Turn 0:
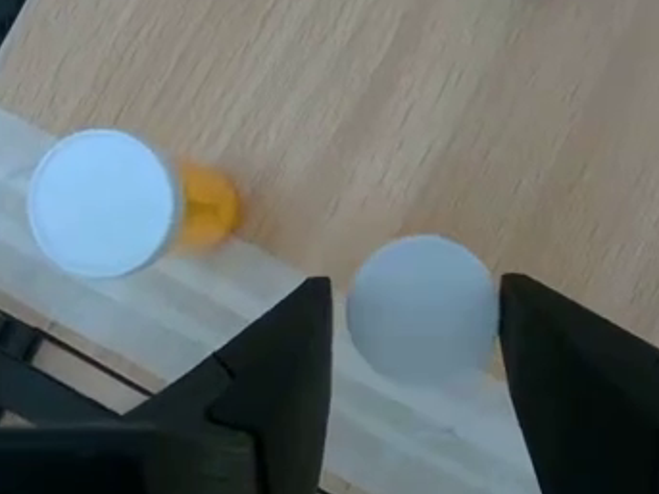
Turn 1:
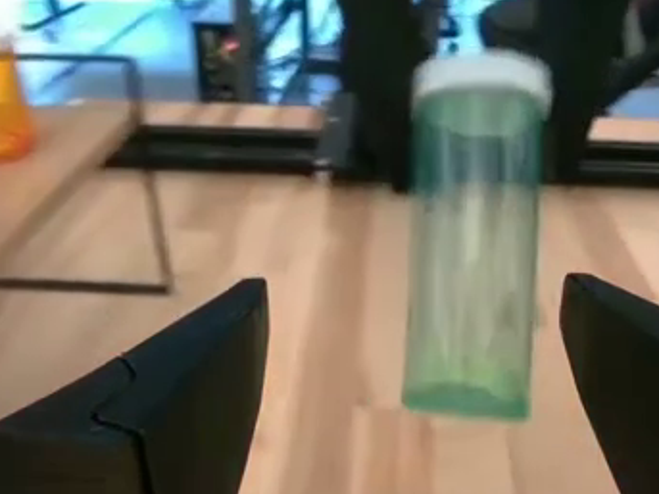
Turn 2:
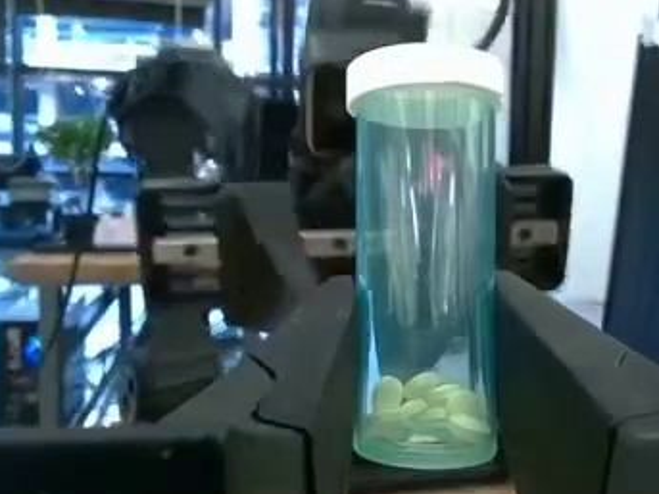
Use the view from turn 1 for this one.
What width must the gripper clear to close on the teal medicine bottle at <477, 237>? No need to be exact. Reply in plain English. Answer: The teal medicine bottle at <477, 237> is roughly 22 mm across.
